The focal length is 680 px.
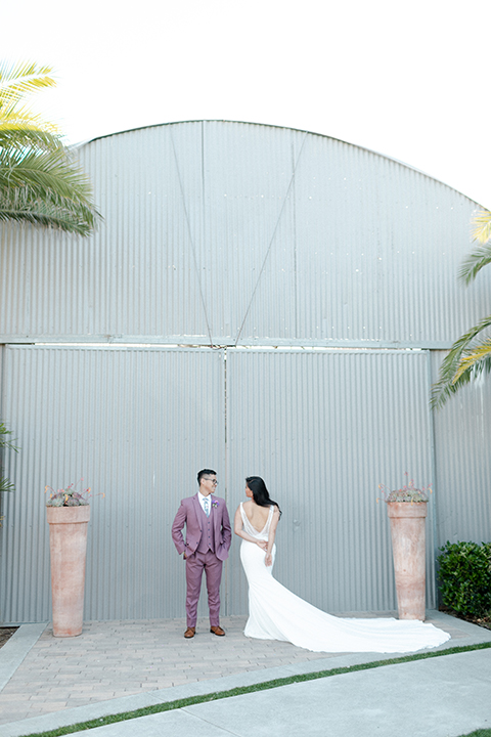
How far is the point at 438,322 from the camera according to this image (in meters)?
10.3

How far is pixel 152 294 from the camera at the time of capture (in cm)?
959

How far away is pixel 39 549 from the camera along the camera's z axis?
886cm

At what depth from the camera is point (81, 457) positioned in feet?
29.8

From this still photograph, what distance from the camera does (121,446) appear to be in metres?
9.16

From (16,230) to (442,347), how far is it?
20.8ft

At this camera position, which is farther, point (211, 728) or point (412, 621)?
point (412, 621)

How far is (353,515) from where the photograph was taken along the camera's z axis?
9.55 m

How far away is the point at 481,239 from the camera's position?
9.26m

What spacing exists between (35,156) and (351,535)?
21.1 ft

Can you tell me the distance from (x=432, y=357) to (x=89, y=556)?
5648mm

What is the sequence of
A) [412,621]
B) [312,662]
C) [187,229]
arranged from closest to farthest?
[312,662], [412,621], [187,229]

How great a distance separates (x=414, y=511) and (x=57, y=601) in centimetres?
446

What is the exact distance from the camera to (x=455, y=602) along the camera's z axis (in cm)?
897

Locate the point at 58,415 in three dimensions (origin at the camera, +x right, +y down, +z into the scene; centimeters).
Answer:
(-249, 62, 911)

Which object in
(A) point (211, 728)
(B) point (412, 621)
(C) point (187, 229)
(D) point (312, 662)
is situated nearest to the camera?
(A) point (211, 728)

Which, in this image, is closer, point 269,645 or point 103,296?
point 269,645

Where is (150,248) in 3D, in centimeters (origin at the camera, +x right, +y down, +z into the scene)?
(-134, -170, 969)

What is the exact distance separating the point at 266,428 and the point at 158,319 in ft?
7.01

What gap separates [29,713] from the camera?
5199mm

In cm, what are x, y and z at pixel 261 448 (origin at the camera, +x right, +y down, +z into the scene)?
(22, 111, 945)

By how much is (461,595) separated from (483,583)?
1.01 feet

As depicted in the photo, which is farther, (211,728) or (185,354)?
(185,354)
